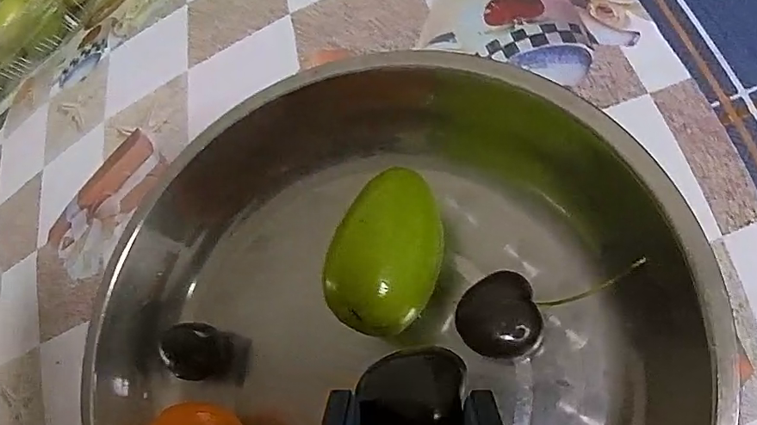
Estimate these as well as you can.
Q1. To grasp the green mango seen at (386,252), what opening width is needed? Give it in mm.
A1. Just about 36 mm.

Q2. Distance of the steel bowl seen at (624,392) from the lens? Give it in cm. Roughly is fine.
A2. 16 cm, roughly.

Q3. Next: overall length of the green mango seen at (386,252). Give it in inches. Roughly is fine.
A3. About 2 in.

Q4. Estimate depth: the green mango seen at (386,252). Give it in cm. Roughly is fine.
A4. The depth is 16 cm.

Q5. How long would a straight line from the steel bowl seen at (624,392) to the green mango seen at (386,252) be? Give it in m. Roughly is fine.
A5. 0.09 m or so.

